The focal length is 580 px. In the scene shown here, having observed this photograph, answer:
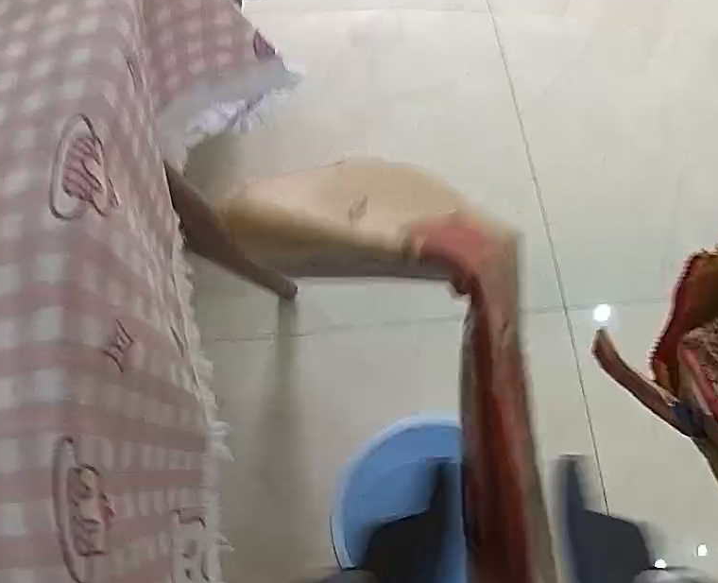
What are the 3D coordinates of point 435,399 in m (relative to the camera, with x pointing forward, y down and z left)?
(0.917, 0.172, -0.120)

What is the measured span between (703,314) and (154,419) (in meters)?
0.260

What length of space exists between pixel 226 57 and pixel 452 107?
2.591ft

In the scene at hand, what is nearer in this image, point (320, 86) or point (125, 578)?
point (125, 578)

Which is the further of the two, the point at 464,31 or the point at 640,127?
the point at 464,31

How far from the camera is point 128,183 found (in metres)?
0.301

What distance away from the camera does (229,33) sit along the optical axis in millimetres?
430

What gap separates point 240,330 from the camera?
0.962m

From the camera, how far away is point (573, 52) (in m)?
1.242

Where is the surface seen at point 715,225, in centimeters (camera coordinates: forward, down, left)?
(105.9, -15.3, -74.1)

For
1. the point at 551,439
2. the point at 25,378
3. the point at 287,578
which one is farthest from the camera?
the point at 551,439

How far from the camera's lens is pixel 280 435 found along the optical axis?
35.20 inches

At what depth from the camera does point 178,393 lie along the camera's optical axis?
1.059ft

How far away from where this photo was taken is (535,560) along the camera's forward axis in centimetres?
8.2

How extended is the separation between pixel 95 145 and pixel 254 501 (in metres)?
0.719

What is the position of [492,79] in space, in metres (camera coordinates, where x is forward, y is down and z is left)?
(1.191, -0.465, -0.272)

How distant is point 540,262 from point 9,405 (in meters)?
0.946

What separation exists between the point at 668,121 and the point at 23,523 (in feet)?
4.510

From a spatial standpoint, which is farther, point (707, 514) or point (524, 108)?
point (524, 108)

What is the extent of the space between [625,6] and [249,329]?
4.194 feet

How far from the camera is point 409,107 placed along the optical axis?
1152 millimetres

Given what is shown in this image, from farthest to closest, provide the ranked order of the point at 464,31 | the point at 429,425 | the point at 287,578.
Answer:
the point at 464,31, the point at 287,578, the point at 429,425

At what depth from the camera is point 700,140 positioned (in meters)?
1.151
